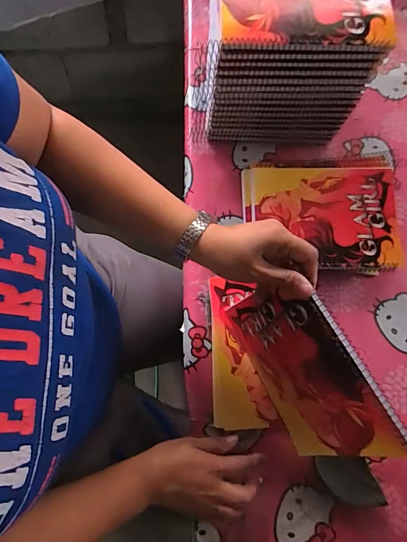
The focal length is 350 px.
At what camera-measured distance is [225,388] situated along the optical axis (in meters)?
0.47

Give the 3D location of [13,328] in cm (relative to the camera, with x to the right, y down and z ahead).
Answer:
(-12.7, 3.9, 22.1)

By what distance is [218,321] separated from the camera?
1.602 ft

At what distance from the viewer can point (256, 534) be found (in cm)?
43.3

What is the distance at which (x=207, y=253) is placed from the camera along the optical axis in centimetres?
36.8

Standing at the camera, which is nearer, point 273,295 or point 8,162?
point 8,162

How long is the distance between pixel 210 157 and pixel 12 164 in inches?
14.67

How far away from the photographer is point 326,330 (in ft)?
1.19

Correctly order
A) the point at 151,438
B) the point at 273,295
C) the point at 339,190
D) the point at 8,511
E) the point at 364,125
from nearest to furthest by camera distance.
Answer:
the point at 8,511 < the point at 273,295 < the point at 151,438 < the point at 339,190 < the point at 364,125

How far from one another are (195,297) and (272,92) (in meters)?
0.29

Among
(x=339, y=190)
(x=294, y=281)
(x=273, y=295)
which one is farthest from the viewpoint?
(x=339, y=190)

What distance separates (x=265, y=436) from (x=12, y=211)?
41.3 cm

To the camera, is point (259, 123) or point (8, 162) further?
point (259, 123)

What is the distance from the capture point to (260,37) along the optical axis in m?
0.42

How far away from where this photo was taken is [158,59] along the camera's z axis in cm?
118.9

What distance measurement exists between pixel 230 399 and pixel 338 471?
0.15 metres

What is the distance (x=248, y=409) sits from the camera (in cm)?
45.8

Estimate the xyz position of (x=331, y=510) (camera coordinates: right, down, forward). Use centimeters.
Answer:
(15.6, 30.0, 46.0)

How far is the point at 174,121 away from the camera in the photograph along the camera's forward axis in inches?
46.85

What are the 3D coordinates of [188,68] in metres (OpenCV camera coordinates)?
(-0.028, -0.344, 0.604)

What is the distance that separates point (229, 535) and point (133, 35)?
1.23 m

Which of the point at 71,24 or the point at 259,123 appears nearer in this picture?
the point at 259,123

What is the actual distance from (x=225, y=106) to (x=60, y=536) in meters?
0.55
